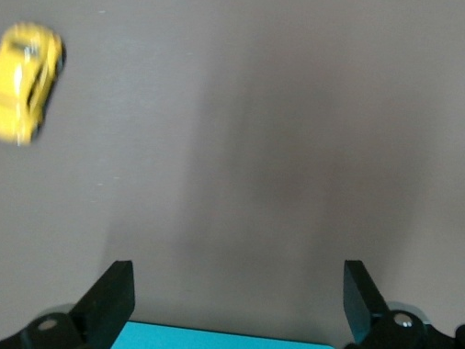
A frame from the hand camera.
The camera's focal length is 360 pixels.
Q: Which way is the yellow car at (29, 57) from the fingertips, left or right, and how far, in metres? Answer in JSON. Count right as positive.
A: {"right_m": -0.203}
